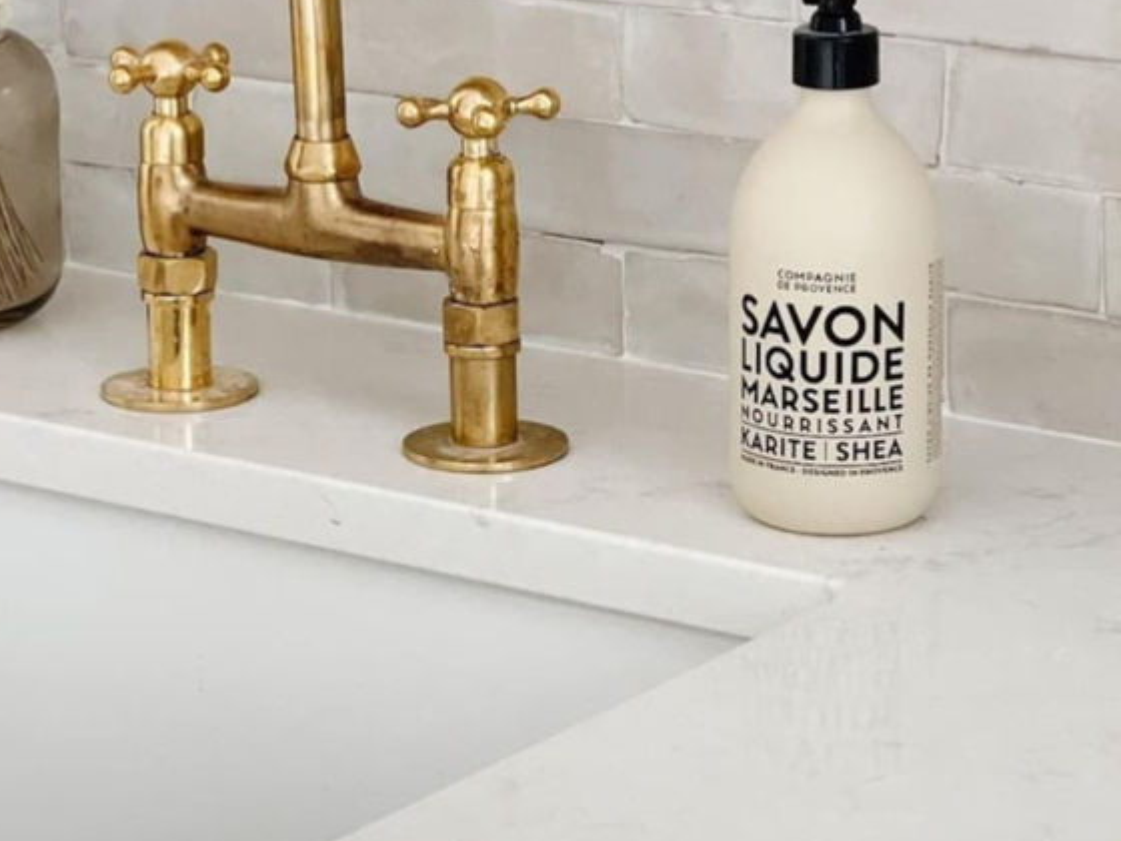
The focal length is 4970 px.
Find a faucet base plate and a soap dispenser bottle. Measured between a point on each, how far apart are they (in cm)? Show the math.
Faucet base plate: pixel (485, 455), depth ≈ 181.5 cm
Soap dispenser bottle: pixel (837, 299), depth ≈ 171.0 cm
Difference across the image ≈ 13.3 cm
Depth difference = 181.5 - 171.0 = 10.5 cm
Distance = sqrt(difference across the image^2 + depth difference^2) = sqrt(13.3^2 + 10.5^2) = 16.9 cm
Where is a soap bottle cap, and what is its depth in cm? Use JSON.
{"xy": [835, 37], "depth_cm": 171.5}
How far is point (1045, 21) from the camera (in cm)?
182.7
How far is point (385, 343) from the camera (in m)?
1.989
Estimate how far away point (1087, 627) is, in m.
1.662
